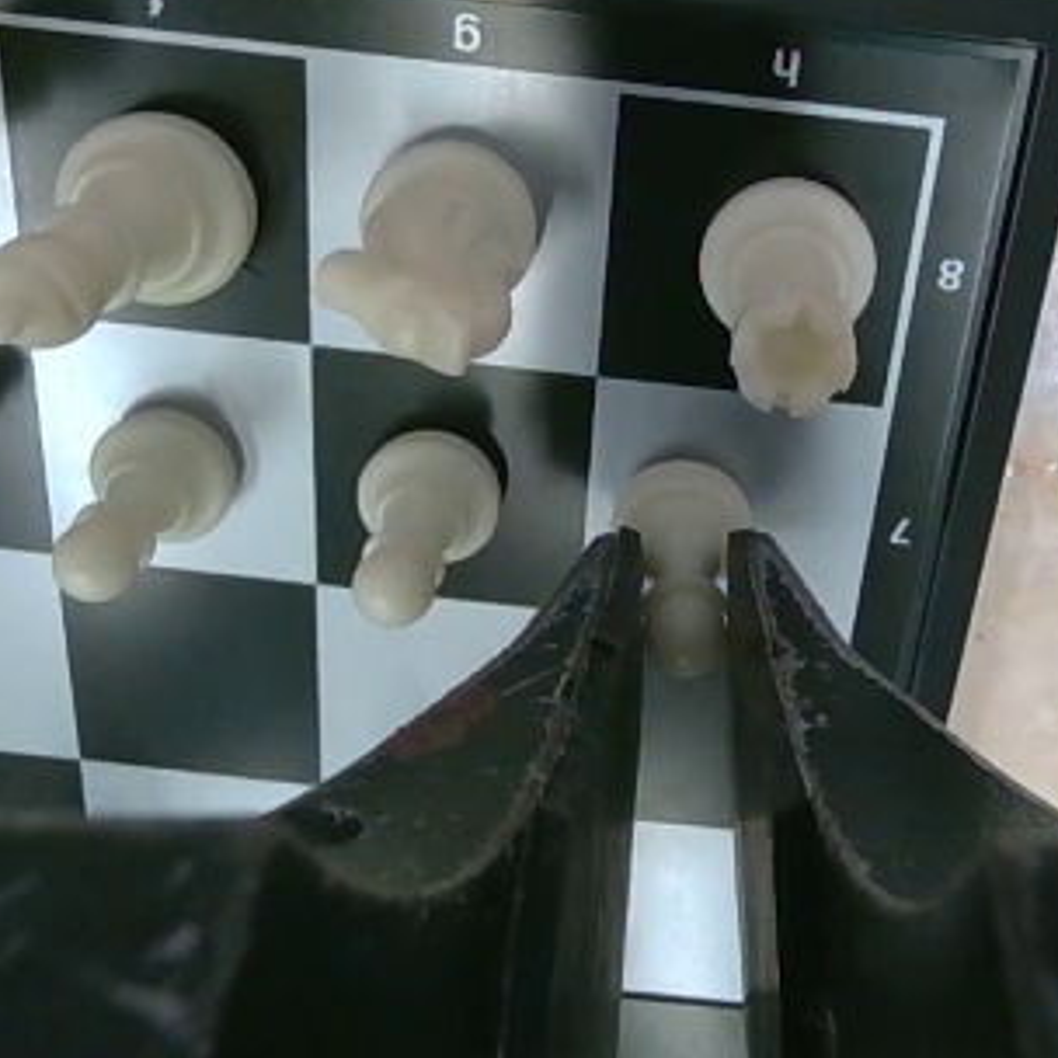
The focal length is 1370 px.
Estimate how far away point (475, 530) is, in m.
0.151
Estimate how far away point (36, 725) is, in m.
0.173
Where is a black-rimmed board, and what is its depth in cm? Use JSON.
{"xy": [1007, 227], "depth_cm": 14.1}
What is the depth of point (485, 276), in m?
0.123
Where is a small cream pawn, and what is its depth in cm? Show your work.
Position in the image: (690, 516)
Opposite edges: (668, 462), (718, 632)
Span in the image = sqrt((718 - 668)^2 + (632 - 462)^2) = 177 px
Physical span ≈ 2.0 cm
Distance from the camera = focal length * physical span / span in the image = 1370 * 2.0 / 177 = 15.5 cm
